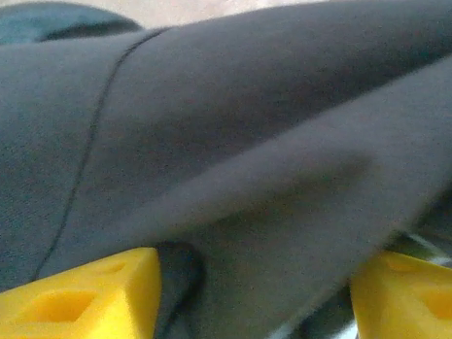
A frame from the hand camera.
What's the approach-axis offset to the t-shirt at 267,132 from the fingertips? roughly 0.01 m
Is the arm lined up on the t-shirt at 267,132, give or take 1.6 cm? nope
